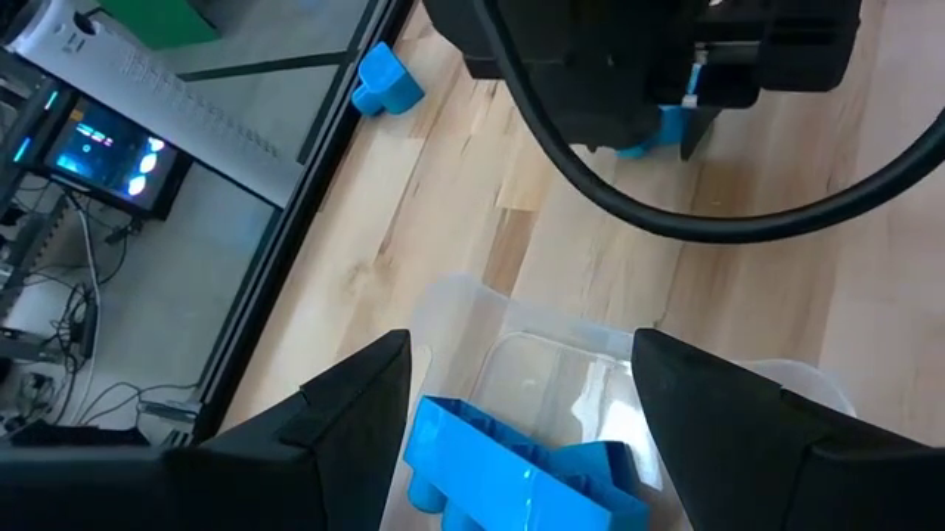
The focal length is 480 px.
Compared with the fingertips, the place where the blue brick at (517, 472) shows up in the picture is lower.
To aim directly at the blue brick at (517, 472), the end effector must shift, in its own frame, down.
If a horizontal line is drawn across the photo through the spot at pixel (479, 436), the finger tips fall above it.
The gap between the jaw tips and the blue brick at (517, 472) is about 12.3 cm.
